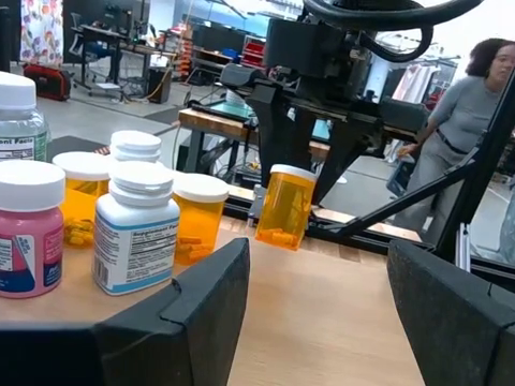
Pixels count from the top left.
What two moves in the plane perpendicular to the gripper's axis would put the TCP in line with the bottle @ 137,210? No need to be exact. Shift 11 cm to the left and 3 cm down.
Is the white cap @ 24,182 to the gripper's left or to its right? Hmm, left.
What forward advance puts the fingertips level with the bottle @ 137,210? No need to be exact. Around 11 cm forward.
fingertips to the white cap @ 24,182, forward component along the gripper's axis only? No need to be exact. I'd say 8 cm.
